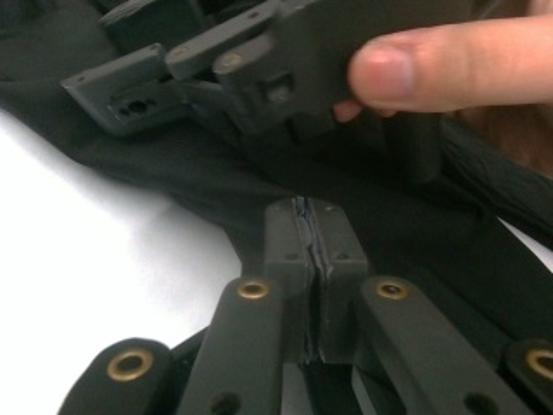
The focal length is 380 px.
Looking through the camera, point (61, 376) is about 11.5 centimeters away.
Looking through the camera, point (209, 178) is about 15.8 centimeters away.
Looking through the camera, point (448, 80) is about 9.5 centimeters away.
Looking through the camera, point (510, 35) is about 9.2 centimeters away.
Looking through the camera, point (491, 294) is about 18.5 centimeters away.
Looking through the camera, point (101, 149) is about 15.2 centimeters away.
